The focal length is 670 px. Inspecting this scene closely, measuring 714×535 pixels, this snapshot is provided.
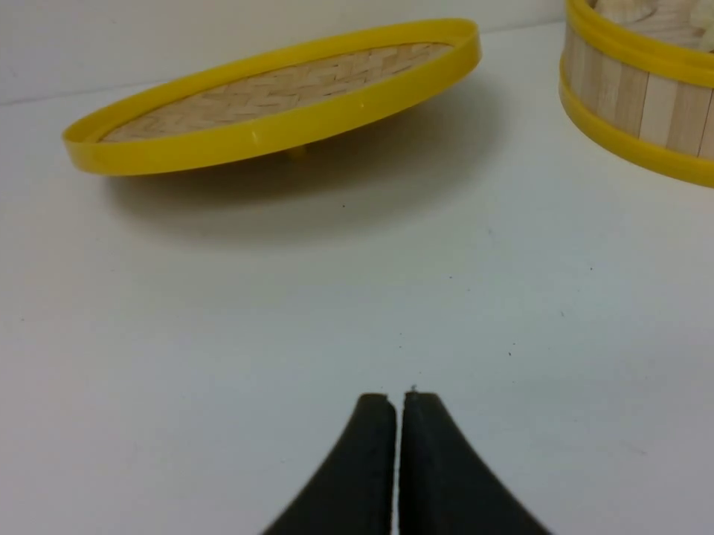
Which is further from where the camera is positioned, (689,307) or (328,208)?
(328,208)

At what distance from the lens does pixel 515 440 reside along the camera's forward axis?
0.26 metres

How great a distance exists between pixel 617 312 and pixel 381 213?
5.49 inches

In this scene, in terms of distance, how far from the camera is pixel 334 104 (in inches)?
12.02

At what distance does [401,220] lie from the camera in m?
0.37

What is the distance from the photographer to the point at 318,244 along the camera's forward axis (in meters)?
0.36

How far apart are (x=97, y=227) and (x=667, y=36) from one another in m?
0.38

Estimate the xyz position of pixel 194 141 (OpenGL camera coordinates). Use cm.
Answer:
(-7.2, 5.6, -30.4)

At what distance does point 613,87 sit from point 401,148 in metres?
0.13

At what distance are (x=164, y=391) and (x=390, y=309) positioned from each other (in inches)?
4.21

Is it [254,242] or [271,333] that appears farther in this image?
[254,242]

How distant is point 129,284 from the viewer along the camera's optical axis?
1.168 ft

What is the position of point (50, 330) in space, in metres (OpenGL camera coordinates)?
(-0.149, -0.031, -0.336)

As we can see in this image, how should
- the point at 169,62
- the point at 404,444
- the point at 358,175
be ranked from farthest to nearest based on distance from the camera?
the point at 169,62 → the point at 358,175 → the point at 404,444

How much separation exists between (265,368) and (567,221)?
0.18 meters

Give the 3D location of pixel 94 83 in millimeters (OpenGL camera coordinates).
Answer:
(-208, 146, -546)

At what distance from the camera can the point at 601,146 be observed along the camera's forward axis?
0.41m

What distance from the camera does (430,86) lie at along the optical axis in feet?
1.09

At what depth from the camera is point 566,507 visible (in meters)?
0.23

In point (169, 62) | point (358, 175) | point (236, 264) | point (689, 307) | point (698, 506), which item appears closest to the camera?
point (698, 506)

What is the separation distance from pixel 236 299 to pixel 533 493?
171mm

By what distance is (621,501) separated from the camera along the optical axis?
0.23 metres

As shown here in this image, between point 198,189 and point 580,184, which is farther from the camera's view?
point 198,189
